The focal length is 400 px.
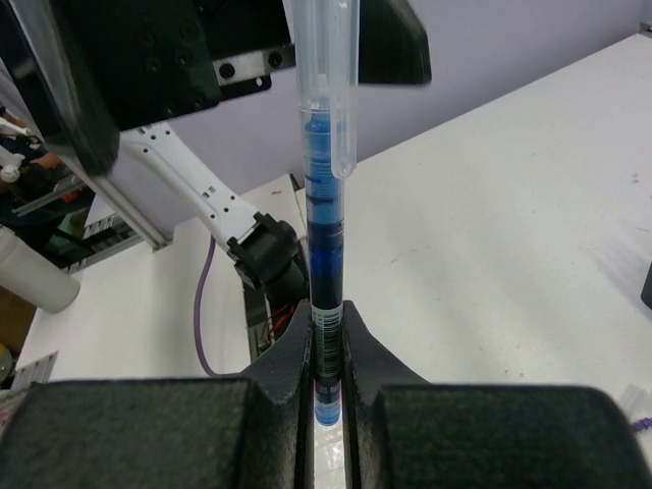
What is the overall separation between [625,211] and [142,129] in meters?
0.607

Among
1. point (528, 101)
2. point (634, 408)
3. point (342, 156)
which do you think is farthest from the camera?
point (528, 101)

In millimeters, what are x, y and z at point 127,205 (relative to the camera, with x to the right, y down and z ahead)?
(-389, -86, 751)

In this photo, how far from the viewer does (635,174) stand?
53.9cm

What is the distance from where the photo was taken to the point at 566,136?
2.064 feet

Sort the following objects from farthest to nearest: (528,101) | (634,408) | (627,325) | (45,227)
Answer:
(45,227)
(528,101)
(627,325)
(634,408)

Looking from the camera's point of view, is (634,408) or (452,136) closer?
(634,408)

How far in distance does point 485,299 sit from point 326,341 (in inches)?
17.01

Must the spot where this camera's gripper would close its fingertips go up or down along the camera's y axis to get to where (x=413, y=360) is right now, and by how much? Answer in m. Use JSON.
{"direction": "down", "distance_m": 0.115}

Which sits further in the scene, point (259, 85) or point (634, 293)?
point (634, 293)

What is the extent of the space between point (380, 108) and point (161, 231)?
0.505 m

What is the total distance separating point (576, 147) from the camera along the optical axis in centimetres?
60.7

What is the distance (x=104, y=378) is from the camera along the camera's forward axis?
2.123ft

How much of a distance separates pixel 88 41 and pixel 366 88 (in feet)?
2.124

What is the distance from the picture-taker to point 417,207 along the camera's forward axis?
2.117 ft

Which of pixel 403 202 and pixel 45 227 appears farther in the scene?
pixel 45 227

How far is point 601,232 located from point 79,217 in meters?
1.823

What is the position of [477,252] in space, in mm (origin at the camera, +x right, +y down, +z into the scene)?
(197, 2, 551)

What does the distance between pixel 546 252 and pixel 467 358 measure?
0.585 ft

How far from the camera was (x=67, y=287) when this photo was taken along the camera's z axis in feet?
2.648

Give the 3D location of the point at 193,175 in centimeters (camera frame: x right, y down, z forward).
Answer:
(-17.1, -9.1, 48.5)

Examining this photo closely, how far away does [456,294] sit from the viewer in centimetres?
52.2

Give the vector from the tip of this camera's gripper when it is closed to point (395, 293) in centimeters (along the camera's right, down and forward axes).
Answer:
(8.7, 4.2, 40.7)

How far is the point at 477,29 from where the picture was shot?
0.693 meters

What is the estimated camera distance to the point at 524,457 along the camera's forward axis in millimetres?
30

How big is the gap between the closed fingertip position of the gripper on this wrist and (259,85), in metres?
0.095

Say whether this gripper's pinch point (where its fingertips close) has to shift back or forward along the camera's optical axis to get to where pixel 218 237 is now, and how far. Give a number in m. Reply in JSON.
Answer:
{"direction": "forward", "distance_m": 0.353}
